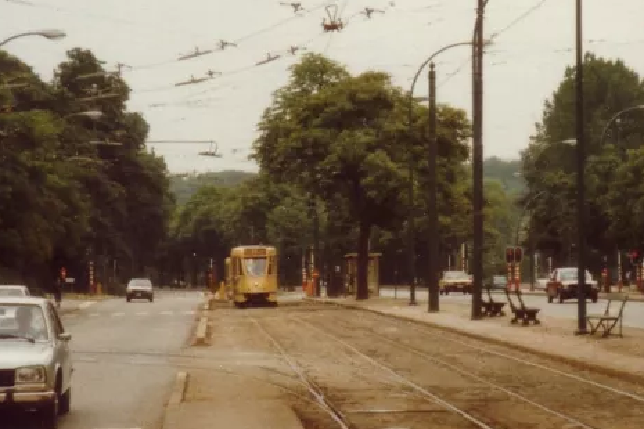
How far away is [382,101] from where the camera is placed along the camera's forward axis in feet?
245

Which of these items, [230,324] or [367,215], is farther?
[367,215]

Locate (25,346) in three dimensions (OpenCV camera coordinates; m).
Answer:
(-3.37, 1.50, 17.48)

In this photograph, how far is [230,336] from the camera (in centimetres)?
4106

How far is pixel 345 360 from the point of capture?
98.4 feet

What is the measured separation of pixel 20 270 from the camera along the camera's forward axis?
74.0 metres

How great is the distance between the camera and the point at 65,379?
1883 cm

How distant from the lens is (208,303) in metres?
77.2

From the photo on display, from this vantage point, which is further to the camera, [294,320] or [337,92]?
[337,92]

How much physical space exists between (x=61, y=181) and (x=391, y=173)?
1847 cm

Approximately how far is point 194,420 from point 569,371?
32.9 ft

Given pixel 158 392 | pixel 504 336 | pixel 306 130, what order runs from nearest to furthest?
1. pixel 158 392
2. pixel 504 336
3. pixel 306 130

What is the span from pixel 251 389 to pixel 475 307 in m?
24.8

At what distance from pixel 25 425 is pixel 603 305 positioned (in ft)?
158

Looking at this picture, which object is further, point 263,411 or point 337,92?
point 337,92

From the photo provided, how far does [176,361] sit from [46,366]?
13.6m

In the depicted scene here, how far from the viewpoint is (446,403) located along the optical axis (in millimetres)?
20419

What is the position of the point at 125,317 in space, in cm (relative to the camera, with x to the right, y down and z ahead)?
(-751, 394, 5868)

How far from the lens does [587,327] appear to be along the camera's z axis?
38852mm

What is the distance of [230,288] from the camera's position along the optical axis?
75.6 metres

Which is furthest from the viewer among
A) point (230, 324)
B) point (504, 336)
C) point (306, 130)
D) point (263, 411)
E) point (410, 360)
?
point (306, 130)

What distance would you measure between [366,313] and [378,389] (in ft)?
118

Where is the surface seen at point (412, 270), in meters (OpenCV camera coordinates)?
(3.88, 2.42, 66.06)
